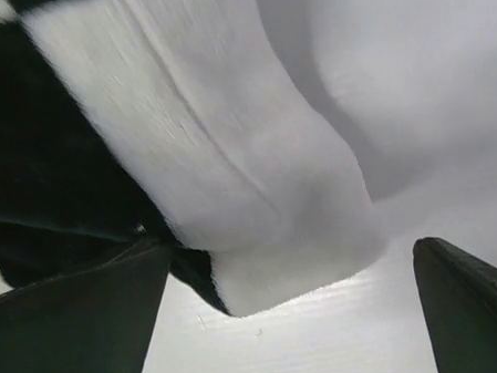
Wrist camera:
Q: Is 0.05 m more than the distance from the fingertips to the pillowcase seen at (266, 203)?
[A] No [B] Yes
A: B
